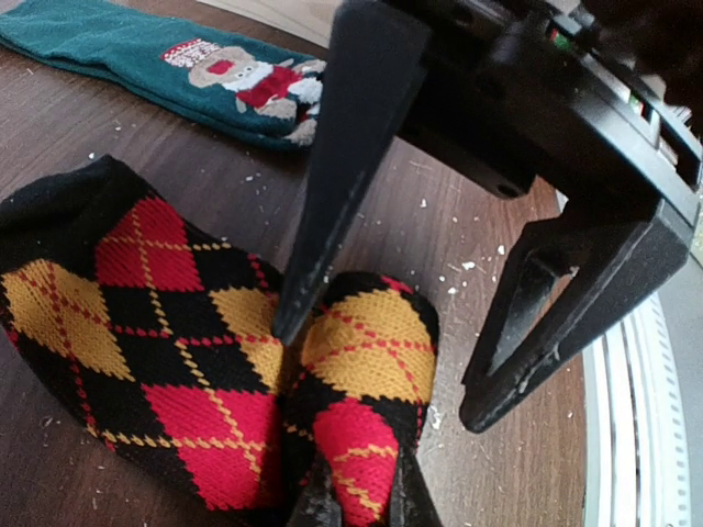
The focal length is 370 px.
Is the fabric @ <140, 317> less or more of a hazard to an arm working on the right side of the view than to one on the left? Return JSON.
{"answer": "less"}

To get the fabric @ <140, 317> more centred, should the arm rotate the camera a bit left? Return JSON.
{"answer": "yes"}

